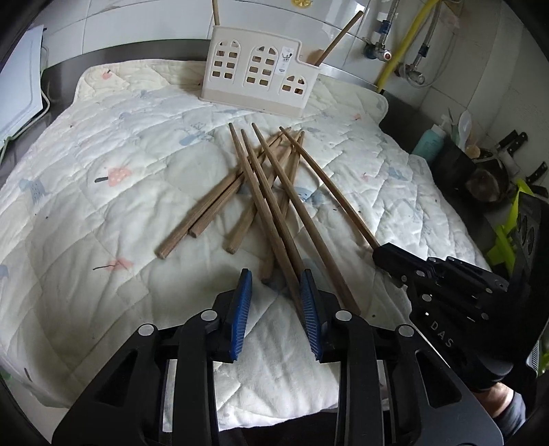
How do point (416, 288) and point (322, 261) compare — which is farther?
point (322, 261)

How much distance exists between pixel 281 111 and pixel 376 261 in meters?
0.29

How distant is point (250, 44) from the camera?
24.0cm

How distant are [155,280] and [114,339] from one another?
0.05 meters

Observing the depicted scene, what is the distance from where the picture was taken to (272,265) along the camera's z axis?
14.1 cm

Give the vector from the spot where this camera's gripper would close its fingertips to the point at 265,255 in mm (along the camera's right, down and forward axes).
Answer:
(-8, -12, 15)

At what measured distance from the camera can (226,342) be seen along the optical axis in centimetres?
6.5

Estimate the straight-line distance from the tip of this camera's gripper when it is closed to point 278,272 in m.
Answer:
0.009

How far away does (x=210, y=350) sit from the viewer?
0.199 ft

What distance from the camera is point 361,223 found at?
184 mm

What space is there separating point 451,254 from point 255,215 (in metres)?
0.26

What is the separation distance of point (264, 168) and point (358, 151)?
19.8 centimetres

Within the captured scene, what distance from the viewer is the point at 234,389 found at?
3.24 inches

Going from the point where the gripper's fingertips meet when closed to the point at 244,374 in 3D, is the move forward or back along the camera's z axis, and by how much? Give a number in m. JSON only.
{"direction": "back", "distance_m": 0.041}

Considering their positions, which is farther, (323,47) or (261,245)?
(323,47)

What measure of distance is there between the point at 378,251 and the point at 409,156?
0.36 m

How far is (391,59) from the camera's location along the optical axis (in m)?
0.38

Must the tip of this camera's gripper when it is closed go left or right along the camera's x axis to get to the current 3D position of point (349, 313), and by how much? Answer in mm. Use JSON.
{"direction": "right", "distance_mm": 30}

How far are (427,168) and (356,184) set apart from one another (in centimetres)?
28.4

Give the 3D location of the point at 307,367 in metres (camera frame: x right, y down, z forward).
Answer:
(0.018, 0.083, 0.099)

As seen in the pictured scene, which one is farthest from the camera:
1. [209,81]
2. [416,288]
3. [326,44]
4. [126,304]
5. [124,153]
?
[326,44]

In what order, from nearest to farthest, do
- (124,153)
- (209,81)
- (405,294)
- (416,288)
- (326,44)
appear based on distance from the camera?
(416,288) < (405,294) < (124,153) < (209,81) < (326,44)

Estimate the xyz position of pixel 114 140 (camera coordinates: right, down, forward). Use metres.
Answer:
(-0.192, -0.096, 0.182)

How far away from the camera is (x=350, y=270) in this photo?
15.4cm

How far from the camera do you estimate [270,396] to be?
8.4cm

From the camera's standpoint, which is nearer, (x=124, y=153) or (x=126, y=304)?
(x=126, y=304)

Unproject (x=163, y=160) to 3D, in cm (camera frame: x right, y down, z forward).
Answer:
(-11.1, -6.1, 18.0)
